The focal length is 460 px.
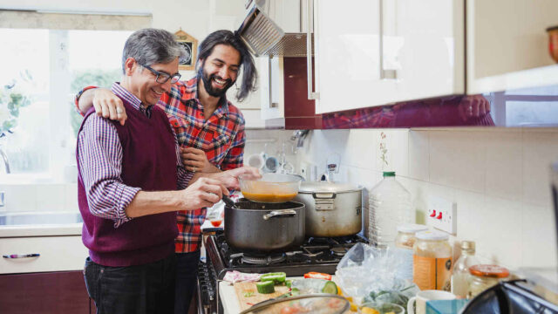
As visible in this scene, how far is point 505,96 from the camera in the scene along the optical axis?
717mm

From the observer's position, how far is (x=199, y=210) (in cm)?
229

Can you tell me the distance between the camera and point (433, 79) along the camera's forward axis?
0.71 metres

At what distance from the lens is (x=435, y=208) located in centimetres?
143

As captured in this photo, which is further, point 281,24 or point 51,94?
point 51,94

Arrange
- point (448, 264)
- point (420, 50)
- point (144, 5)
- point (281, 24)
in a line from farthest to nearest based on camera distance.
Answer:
point (144, 5), point (281, 24), point (448, 264), point (420, 50)

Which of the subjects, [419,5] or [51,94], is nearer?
[419,5]

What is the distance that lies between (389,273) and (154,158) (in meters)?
0.92

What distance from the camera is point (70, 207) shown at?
3.40 m

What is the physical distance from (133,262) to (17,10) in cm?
264

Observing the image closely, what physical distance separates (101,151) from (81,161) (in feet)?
0.43

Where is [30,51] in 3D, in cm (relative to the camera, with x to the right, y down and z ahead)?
(-186, -79, 348)

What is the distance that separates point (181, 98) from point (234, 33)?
1.30 ft

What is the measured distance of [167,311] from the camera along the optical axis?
1.84m

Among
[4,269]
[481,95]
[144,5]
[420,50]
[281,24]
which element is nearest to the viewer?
[481,95]

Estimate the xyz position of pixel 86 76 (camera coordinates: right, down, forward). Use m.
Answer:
(-1.47, -0.62, 3.55)

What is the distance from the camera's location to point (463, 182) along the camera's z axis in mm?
1288

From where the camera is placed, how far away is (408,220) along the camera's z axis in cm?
159

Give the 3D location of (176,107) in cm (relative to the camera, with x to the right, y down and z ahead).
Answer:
(-48, -23, 216)

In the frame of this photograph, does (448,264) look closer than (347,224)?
Yes

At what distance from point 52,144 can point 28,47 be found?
0.74 m

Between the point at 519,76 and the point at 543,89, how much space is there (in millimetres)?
233

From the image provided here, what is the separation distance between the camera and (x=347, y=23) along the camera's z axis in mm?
1123
